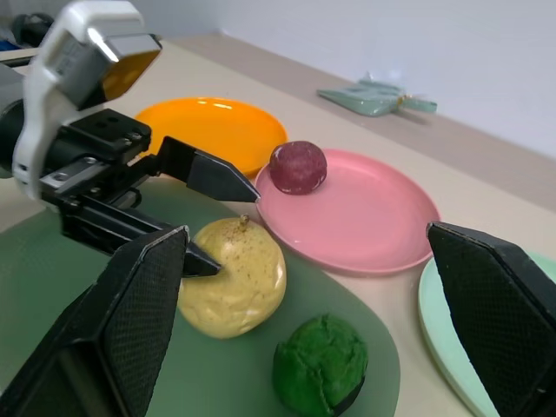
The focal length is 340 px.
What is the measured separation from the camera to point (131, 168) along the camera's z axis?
0.21m

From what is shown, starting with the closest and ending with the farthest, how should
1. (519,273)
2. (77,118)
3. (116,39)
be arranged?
(519,273) < (116,39) < (77,118)

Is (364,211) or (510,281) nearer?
(510,281)

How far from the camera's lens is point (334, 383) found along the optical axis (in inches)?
7.00

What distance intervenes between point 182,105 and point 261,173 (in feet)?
0.66

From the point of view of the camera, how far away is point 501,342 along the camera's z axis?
0.226ft

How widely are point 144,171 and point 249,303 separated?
10.6 centimetres

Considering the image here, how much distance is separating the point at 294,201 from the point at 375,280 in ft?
0.39

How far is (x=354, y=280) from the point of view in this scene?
0.974 feet

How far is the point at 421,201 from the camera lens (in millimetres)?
375

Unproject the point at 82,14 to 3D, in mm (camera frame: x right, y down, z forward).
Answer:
(-79, -79, 140)

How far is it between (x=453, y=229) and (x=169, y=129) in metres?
0.42

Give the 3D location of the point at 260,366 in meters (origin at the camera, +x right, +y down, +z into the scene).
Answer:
(-0.009, 0.106, 0.226)

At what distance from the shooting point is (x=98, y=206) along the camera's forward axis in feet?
0.54

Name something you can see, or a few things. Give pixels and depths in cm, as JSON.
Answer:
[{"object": "pink plate", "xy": [366, 217], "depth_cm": 36.4}]

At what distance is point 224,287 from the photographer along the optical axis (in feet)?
0.63

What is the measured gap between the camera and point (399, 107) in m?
0.62

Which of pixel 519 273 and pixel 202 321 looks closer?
pixel 519 273
